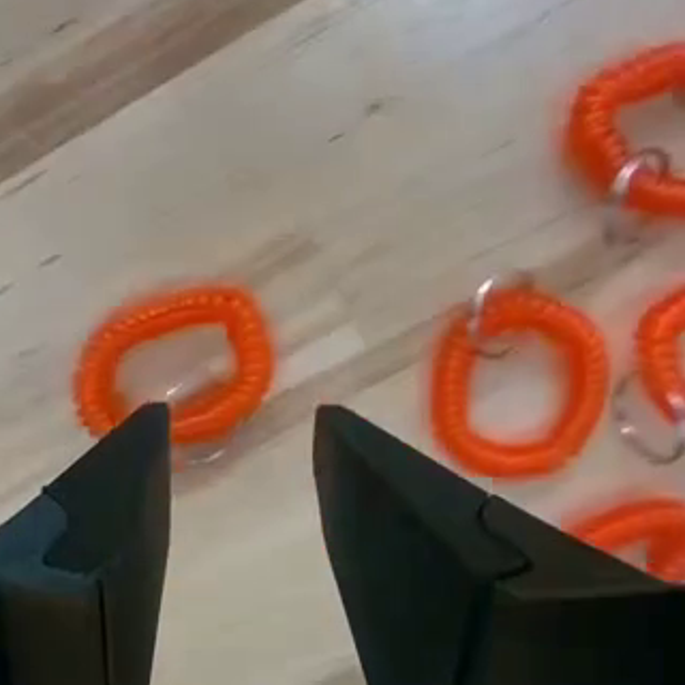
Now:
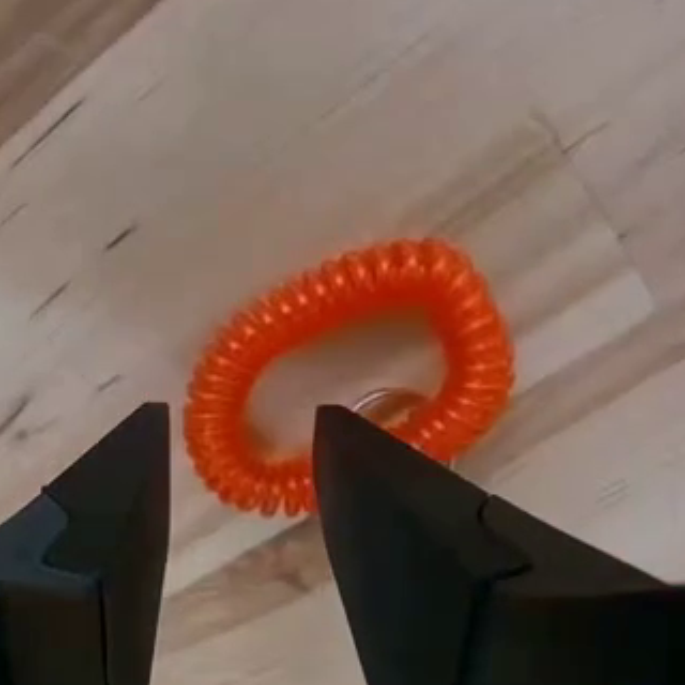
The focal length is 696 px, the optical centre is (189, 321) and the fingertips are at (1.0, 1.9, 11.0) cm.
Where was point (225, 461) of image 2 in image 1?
[95, 408]
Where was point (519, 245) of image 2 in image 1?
[287, 299]
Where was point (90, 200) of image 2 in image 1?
[35, 234]
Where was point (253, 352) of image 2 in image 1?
[121, 343]
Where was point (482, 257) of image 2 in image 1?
[265, 304]
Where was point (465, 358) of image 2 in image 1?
[245, 364]
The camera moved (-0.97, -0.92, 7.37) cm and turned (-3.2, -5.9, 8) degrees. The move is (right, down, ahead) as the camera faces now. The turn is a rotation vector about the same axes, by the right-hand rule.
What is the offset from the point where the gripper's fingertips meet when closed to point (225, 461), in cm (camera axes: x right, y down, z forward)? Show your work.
Match in image 1: (95, 408)
Lens distortion: small
Corrected for the turn = (95, 408) rotated by (3.2, 5.9, -8) degrees = (177, 375)
Shift in y = 375 - 461 = -86 px
Pixels from centre = 375 - 321 = 54 px
Depth = (focal length * move down - pixels from centre * move ahead) / shift = (696 * (-0.92) - 54 * 7.37) / (-86) = (-640.32 - 397.98) / (-86) = -1038.3 / (-86) = 12.1 cm
Right of the camera = (x - centre x) * depth / focal length = (225 - 189) * 12.1 / 696 = 0.6 cm
Down from the camera = (y - centre y) * depth / focal length = (461 - 321) * 12.1 / 696 = 2.4 cm
Offset = (right, down, depth) - fingertips = (0.6, 2.4, 12.1) - (1.0, 1.9, 11.0) = (-0.4, 0.5, 1.1) cm
Between the fingers? maybe
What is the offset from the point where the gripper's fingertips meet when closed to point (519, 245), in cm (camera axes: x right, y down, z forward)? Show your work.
Match in image 1: (287, 299)
Lens distortion: small
Corrected for the turn = (287, 299) rotated by (3.2, 5.9, -8) degrees = (355, 240)
Shift in x = 355 - 519 = -164 px
Pixels from centre = 355 - 189 = 166 px
Depth = (focal length * move right - pixels from centre * move ahead) / shift = (696 * (-0.97) - 166 * 7.37) / (-164) = (-675.12 - 1223.42) / (-164) = -1898.54 / (-164) = 11.6 cm
Right of the camera = (x - centre x) * depth / focal length = (519 - 189) * 11.6 / 696 = 5.5 cm
Down from the camera = (y - centre y) * depth / focal length = (245 - 321) * 11.6 / 696 = -1.3 cm
Offset = (right, down, depth) - fingertips = (5.5, -1.3, 11.6) - (1.0, 1.9, 11.0) = (4.5, -3.2, 0.6) cm
Between the fingers? no
